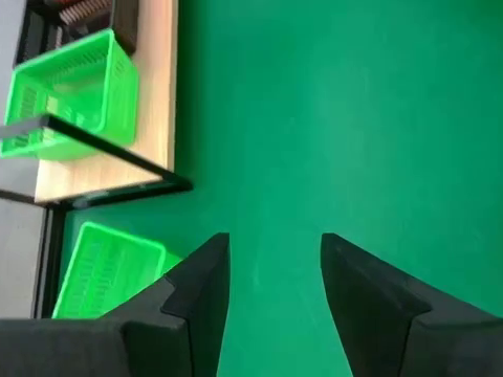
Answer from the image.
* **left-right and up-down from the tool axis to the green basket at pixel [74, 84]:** 21.8 centimetres left, 3.9 centimetres up
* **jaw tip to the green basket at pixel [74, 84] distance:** 39.3 centimetres
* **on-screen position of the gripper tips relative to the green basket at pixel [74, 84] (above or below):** below
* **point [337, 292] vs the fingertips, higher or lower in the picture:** lower
